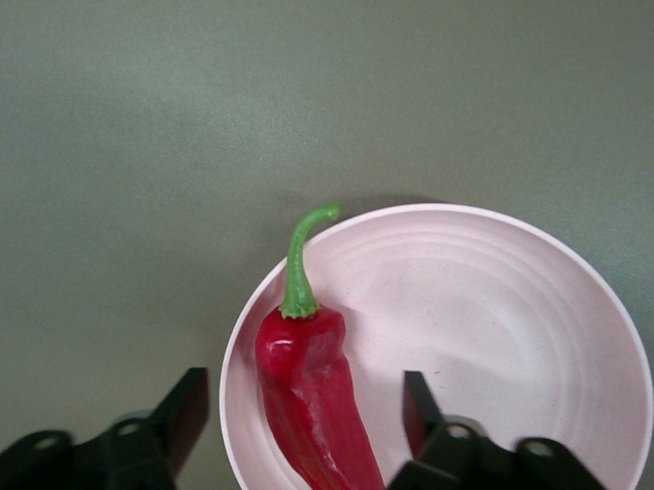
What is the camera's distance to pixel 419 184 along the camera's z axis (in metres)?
0.198

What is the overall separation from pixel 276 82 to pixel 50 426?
239 millimetres

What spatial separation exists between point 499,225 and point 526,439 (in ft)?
0.309

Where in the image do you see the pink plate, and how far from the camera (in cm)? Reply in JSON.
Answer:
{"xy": [511, 337], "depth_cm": 19.8}

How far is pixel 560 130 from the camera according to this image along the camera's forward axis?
19.0cm

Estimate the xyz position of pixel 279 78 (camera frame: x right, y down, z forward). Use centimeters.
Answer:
(-2.5, -8.6, 19.8)

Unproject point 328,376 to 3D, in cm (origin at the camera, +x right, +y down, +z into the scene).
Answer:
(-0.1, 5.7, 17.7)

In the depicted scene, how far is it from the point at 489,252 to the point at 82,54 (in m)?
0.230

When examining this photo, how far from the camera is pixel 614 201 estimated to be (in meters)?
0.192

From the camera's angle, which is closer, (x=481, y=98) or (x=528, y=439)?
(x=528, y=439)

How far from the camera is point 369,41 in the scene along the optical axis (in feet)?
0.629

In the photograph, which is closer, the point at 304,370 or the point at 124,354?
the point at 304,370

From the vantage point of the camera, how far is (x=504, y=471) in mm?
101

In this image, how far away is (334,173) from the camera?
20.1 cm

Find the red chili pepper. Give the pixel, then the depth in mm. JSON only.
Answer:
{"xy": [307, 393], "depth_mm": 172}

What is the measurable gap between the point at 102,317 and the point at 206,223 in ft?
0.274

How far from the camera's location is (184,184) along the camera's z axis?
0.685ft

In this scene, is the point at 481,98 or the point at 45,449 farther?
the point at 481,98

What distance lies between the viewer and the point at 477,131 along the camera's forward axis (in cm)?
19.3
